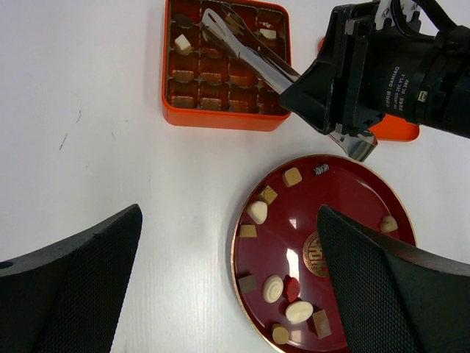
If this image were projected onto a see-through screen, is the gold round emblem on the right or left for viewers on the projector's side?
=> right
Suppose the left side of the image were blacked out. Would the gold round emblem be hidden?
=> no
